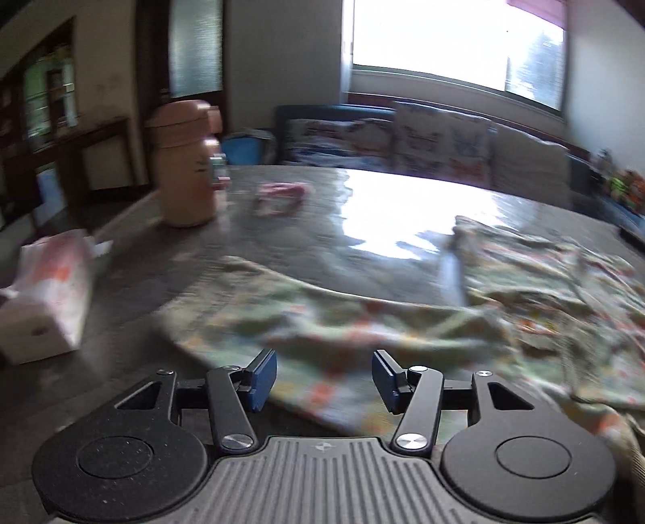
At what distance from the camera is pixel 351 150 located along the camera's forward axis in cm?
156.2

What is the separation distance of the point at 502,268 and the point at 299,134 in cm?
158.6

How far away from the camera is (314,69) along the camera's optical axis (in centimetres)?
154.2

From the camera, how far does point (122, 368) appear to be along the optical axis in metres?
0.172

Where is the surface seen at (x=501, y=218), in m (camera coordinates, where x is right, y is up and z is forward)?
(0.275, 0.101, 0.402)

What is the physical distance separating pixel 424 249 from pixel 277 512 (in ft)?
0.991

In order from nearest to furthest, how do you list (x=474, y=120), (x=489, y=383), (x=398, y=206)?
(x=489, y=383) < (x=398, y=206) < (x=474, y=120)

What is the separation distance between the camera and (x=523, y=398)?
72mm

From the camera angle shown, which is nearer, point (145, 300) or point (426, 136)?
point (145, 300)

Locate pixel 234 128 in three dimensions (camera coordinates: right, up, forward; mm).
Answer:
(-624, 1060, 1797)

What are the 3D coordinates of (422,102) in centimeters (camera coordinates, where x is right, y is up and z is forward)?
(73.5, 136.6, 189.0)

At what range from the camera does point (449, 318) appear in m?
0.212

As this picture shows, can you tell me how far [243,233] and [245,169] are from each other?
27.0 cm

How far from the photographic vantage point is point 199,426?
14.2cm

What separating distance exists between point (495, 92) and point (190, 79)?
8.461 ft

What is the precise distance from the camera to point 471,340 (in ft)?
0.641

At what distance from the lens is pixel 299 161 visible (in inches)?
58.37

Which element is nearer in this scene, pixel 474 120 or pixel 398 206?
pixel 398 206

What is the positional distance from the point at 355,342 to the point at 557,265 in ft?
0.992

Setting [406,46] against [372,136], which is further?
[406,46]

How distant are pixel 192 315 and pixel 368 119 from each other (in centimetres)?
171.8

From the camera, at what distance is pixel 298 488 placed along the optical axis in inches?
1.85

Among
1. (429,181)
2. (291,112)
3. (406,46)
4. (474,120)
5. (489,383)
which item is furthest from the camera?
(406,46)
